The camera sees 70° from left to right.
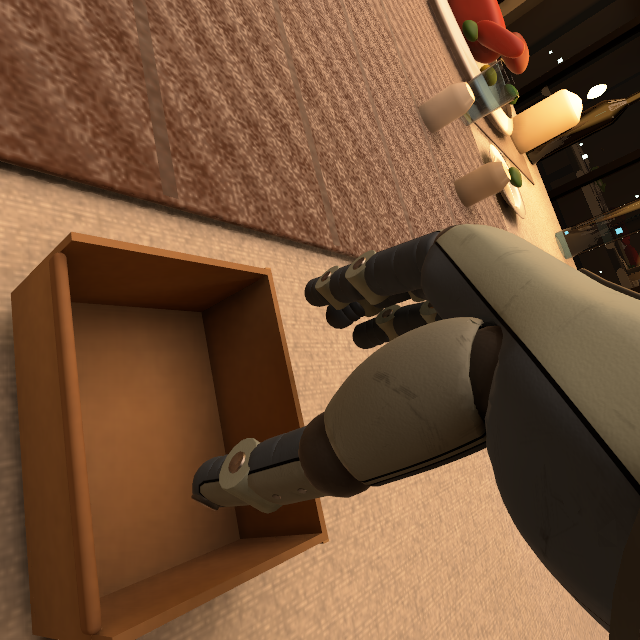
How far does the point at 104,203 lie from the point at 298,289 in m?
0.145

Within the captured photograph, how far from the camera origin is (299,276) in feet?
1.137

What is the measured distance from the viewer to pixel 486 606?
1.292ft

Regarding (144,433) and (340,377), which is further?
(340,377)

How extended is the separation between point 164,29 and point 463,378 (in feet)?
1.104

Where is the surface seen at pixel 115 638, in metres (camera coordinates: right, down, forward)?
(-0.053, 0.083, 0.119)

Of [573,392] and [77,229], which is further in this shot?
[77,229]

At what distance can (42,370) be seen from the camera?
15.6 cm

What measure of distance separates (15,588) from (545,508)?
7.15 inches

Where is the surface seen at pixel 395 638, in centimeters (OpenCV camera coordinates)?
(4.9, 20.6, 29.6)

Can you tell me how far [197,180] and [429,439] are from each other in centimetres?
25.0

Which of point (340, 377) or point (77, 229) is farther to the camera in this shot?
point (340, 377)

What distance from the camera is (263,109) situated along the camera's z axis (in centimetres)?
37.1

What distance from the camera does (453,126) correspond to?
853 millimetres

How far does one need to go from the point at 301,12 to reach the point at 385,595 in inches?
21.70

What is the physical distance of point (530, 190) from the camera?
1365mm

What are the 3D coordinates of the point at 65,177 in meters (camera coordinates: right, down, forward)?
(-0.122, -0.068, 0.220)

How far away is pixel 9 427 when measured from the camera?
174 mm

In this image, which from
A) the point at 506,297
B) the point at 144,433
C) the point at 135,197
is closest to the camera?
the point at 506,297

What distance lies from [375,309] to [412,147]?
51.4 centimetres

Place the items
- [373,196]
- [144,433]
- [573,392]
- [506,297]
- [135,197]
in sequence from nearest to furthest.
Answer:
1. [573,392]
2. [506,297]
3. [144,433]
4. [135,197]
5. [373,196]

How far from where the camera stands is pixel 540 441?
0.205 feet

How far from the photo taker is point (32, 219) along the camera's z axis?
20.7cm
